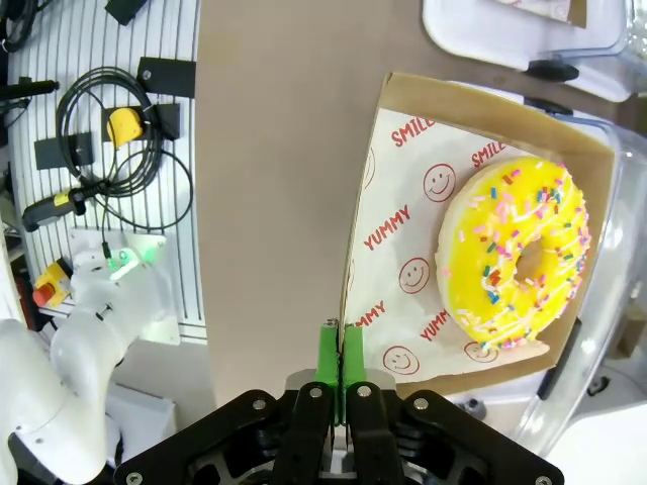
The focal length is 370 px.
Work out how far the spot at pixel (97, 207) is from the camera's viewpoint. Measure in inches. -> 23.3 in.
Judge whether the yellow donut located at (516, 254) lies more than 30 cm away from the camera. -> Nope.
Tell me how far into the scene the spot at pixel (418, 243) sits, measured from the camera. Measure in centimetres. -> 15.2 cm.
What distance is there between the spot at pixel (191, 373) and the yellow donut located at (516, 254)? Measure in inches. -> 72.9 in.
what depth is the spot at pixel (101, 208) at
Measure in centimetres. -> 59.4 cm.
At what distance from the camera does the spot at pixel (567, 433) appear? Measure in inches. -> 25.1 in.
